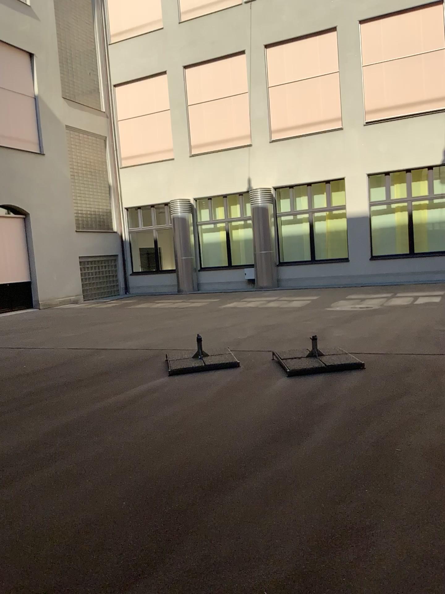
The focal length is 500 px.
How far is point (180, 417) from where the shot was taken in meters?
4.38

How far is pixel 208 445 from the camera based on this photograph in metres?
3.75

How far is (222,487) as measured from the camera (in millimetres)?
3092

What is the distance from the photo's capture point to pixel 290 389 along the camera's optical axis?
4836 mm

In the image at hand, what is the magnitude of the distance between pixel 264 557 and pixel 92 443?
79.8 inches

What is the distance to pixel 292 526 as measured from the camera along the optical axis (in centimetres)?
260

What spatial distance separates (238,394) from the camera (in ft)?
15.9

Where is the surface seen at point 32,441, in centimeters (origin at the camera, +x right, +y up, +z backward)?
(-159, -121, -412)

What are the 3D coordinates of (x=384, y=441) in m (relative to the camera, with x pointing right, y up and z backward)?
(1.15, -1.04, -3.54)

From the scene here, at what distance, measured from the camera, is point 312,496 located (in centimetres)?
288

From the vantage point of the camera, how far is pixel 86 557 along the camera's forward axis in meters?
2.51

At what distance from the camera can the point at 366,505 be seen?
2723mm

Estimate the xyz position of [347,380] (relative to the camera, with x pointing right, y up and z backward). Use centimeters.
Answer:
(124, -85, -495)

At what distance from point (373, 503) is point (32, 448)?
267 centimetres

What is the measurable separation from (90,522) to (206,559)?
79 cm
